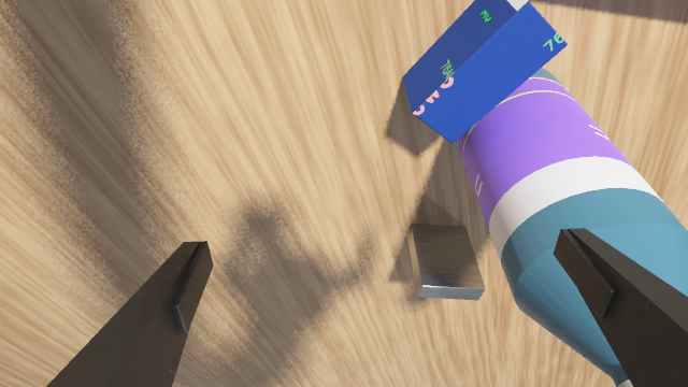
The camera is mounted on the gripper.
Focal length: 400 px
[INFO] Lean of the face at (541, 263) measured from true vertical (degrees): 30
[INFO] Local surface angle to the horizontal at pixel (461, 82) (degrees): 0
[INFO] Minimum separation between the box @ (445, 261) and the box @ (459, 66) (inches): 4.2
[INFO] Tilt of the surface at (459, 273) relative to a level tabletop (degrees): 90
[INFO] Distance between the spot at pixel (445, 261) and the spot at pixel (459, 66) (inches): 6.1
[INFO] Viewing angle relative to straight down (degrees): 42
